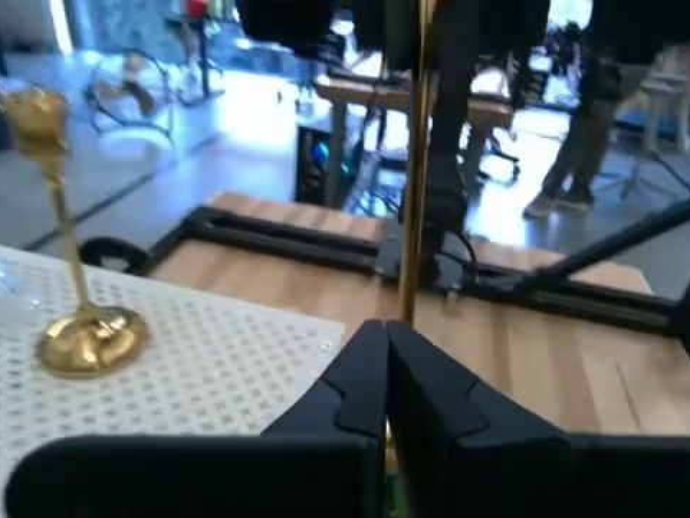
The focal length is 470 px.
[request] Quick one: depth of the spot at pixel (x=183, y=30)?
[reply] About 442.2 centimetres from the camera.
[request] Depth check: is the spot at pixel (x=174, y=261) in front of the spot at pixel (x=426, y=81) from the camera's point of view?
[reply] nope
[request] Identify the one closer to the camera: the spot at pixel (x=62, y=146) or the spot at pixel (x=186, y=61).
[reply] That would be the spot at pixel (x=62, y=146).
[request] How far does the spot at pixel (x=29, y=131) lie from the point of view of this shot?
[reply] The camera is 22.6 centimetres from the spot at pixel (x=29, y=131).
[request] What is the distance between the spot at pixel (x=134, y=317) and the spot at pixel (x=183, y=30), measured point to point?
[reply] 485.4 centimetres or so.
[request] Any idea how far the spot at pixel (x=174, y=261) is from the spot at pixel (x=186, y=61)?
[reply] About 451.3 centimetres, straight-line.
